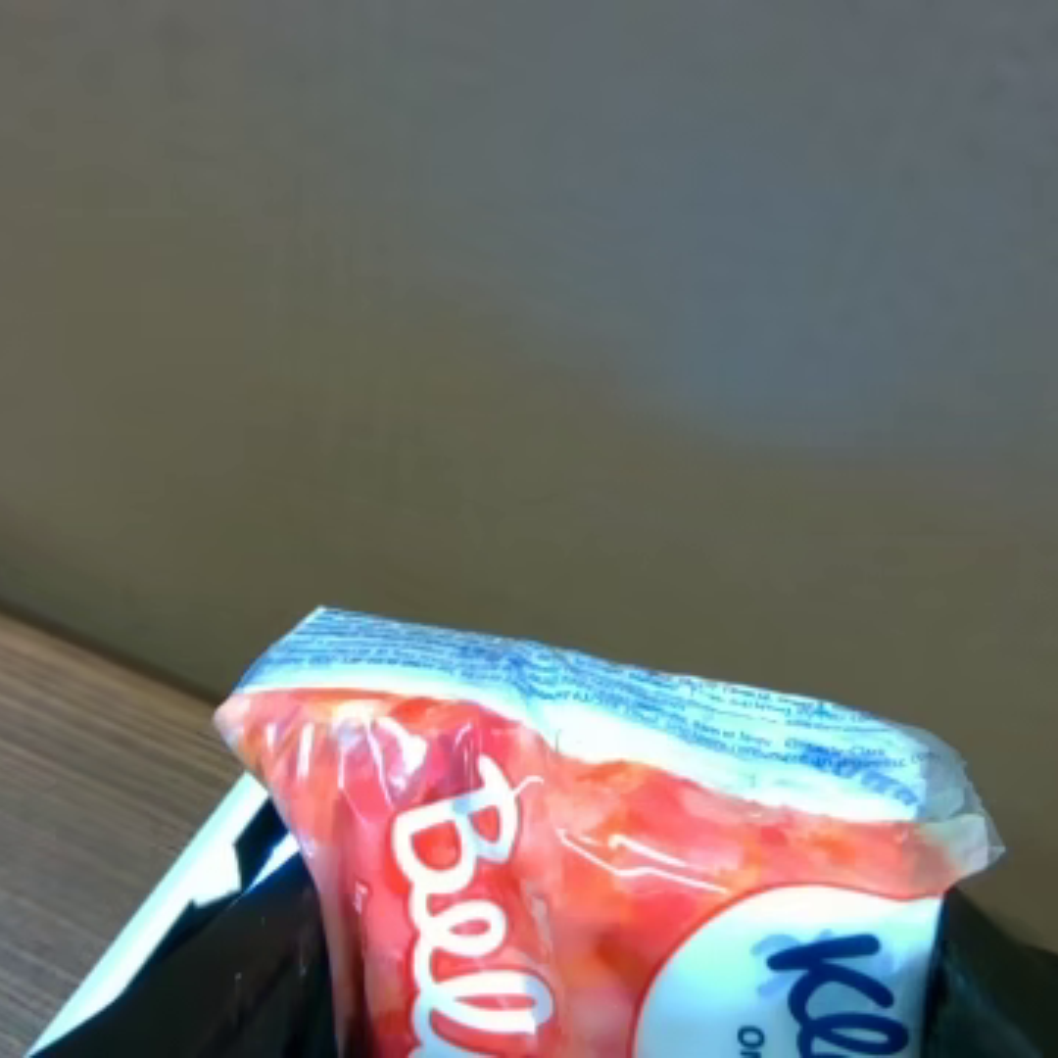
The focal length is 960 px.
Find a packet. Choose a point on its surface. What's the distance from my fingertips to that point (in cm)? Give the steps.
Where the fingertips would meet: pixel (608, 877), depth ~ 9.5 cm
Packet: pixel (636, 856), depth ~ 8.2 cm
Ahead = object depth - fingertip depth = 8.2 - 9.5 = -1.3 cm
Right of the fingertips ~ 0.2 cm
Down from the fingertips ~ -0.6 cm
Distance = sqrt(ahead**2 + right**2 + down**2) = sqrt((-1.3)**2 + 0.2**2 + (-0.6)**2) = 1.4 cm
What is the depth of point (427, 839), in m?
0.084
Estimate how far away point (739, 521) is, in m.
0.187
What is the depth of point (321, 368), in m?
0.202
